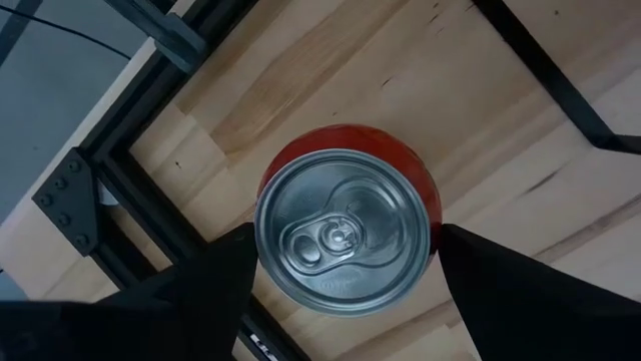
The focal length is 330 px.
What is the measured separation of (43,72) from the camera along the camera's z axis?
1198 millimetres

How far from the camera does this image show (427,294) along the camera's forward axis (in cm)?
22.2

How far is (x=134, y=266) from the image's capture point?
9.85 inches

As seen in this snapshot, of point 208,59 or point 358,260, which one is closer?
point 358,260

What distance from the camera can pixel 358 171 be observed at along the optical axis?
3.54 inches

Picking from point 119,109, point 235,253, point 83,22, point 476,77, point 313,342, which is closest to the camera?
point 235,253

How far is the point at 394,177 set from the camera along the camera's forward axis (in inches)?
3.44

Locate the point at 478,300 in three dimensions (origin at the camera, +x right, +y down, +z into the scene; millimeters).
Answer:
(40, 30, 84)

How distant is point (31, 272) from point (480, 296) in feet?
1.20

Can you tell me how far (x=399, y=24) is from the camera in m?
0.19

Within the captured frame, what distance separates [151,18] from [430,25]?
0.16 meters

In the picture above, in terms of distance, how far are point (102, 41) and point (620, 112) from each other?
141.7cm

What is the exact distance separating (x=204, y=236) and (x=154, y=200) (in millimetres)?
45

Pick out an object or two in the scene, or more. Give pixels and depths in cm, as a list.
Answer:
- can [344,233]: 9.4 cm

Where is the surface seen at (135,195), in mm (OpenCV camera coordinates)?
(-134, 8, 231)

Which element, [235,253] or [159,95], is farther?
[159,95]

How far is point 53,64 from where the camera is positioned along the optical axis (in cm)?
118.4

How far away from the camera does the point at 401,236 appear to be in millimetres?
91
